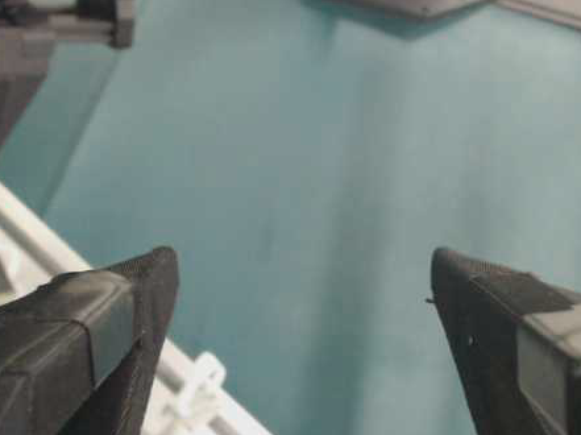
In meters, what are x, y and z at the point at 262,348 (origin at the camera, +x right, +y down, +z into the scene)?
(-0.015, 0.070, 0.452)

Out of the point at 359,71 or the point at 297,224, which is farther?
the point at 359,71

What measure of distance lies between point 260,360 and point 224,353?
19 millimetres

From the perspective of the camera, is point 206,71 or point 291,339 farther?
point 206,71

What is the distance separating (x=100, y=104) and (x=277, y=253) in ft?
0.491

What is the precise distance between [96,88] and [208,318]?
0.581ft

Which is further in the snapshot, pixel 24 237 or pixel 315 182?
pixel 315 182

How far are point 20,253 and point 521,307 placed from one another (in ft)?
1.186

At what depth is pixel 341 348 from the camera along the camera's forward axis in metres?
0.460

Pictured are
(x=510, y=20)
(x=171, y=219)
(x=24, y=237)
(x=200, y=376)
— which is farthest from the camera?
(x=510, y=20)

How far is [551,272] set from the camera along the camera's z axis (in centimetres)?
51.7

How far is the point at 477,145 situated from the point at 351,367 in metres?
0.199

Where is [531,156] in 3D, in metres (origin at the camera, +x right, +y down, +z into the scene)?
(0.167, -0.043, 0.574)

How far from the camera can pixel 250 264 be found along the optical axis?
48.1 cm

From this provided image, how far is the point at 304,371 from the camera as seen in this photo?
448 millimetres

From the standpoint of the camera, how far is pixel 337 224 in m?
0.509

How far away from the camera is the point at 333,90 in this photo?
0.574 m

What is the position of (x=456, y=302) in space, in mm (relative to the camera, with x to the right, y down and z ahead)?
(29, 15, 144)

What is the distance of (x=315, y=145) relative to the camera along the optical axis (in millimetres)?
543

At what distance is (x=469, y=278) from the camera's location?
0.444 ft

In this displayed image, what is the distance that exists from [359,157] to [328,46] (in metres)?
0.101

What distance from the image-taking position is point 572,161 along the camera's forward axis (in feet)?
1.898

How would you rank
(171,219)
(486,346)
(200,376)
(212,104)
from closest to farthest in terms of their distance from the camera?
(486,346)
(200,376)
(171,219)
(212,104)
